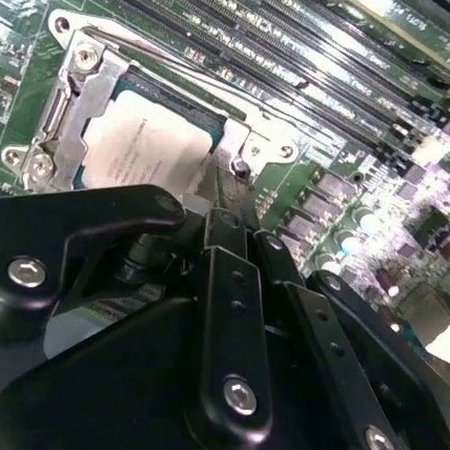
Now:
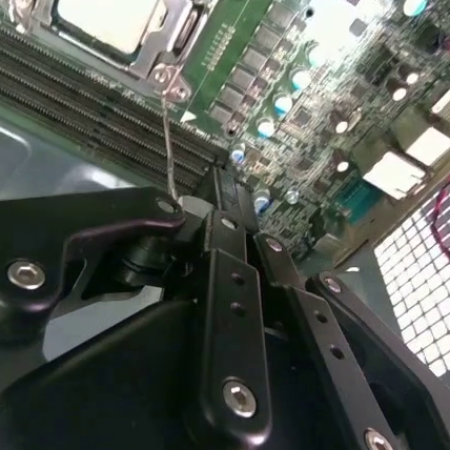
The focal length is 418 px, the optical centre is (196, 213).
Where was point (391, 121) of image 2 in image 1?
[441, 277]
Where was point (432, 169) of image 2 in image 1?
out of view
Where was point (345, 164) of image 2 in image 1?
[397, 325]
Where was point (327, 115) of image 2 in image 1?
[373, 273]
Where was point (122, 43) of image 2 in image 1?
hidden
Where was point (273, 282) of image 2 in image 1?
on the gripper
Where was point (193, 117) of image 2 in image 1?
hidden
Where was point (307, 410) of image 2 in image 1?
on the gripper
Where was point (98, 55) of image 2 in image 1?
hidden
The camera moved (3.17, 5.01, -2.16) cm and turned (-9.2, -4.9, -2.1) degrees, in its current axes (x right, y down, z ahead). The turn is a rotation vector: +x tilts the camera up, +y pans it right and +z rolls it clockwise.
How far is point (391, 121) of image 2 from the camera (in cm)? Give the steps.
Match in image 1: (441, 277)
Lens distortion: small
Corrected for the turn = (441, 277) rotated by (9.2, 4.9, 2.1) degrees = (486, 221)
Disparity in y = 221 - 121 = 100 px
Pixels from centre = 221 - 213 = 8 px
Depth = (focal length · move down - pixels from centre · move ahead) / disparity = (418 · 5.01 - 8 · (-2.16)) / 100 = (2094.18 - (-17.28)) / 100 = 2111.46 / 100 = 21.1 cm
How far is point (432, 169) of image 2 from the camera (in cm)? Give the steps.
Match in image 1: out of view, so can't triangulate
Estimated depth ≈ 18.8 cm
